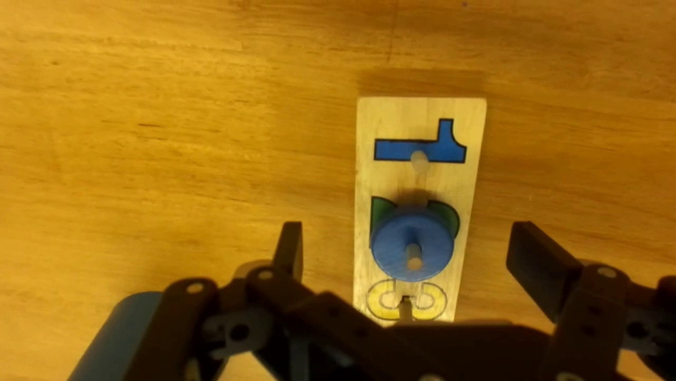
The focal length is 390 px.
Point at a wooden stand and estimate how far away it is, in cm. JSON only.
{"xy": [417, 110], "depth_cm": 16.0}
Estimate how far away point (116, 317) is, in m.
0.220
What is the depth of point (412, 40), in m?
0.160
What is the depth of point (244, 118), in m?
0.180
